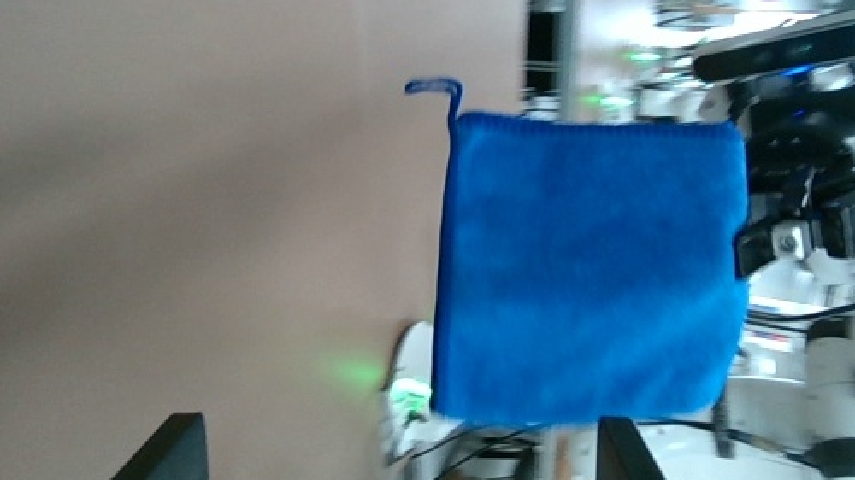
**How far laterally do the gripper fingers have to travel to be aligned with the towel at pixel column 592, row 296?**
About 81mm right, I think.

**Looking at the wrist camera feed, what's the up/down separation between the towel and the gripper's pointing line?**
About 6mm up.

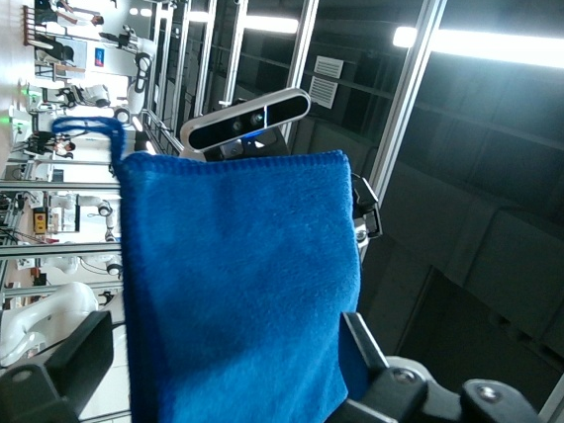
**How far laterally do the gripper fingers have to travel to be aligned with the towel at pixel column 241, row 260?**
About 7mm right, I think.

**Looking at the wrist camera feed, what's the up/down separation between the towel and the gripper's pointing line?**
About 36mm up.

